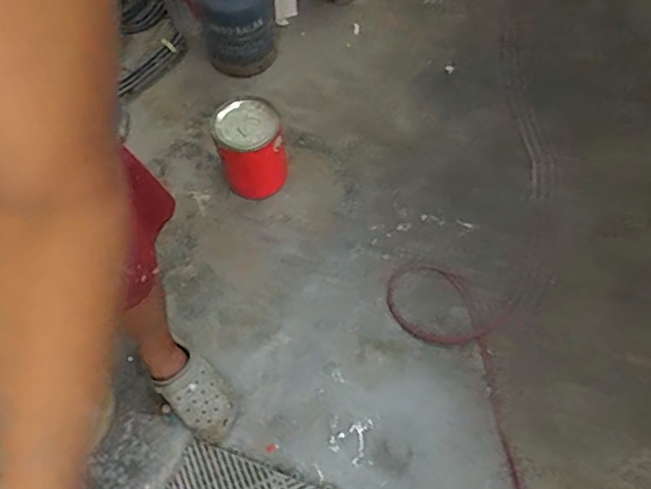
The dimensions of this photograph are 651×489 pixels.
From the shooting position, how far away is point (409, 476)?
3.771 feet

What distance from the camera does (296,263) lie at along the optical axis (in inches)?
54.61

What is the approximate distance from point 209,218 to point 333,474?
0.69m

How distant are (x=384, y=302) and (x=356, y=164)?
15.98 inches

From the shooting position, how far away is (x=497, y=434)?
1194mm

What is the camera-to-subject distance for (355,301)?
1337 millimetres

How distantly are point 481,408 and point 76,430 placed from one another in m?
1.02

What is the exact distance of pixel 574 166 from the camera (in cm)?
139.9

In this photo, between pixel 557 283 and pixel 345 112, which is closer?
pixel 557 283

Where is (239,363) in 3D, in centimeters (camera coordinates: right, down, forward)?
(-19.8, 27.2, 128.5)

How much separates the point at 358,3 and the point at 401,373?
115.1cm

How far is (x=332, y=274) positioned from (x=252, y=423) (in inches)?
15.44

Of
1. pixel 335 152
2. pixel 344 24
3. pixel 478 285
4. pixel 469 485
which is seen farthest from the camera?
pixel 344 24

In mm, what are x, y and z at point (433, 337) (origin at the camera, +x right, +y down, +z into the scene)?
(247, 211, 1279)

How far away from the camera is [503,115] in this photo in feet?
5.17

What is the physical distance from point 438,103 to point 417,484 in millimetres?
1042

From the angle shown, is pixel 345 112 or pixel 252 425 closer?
pixel 252 425

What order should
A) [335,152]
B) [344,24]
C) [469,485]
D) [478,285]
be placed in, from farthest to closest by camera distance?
[344,24] → [335,152] → [478,285] → [469,485]

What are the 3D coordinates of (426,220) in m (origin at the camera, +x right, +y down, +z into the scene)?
(0.258, -0.061, 1.427)

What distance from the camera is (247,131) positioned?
1.30 meters

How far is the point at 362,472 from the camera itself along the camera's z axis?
1.16 metres

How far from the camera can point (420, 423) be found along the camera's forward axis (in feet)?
3.92
